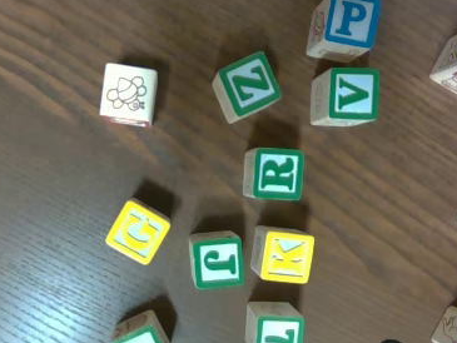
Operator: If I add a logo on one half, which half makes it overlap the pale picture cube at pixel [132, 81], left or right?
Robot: left
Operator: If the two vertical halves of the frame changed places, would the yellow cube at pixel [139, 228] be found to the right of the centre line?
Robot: yes
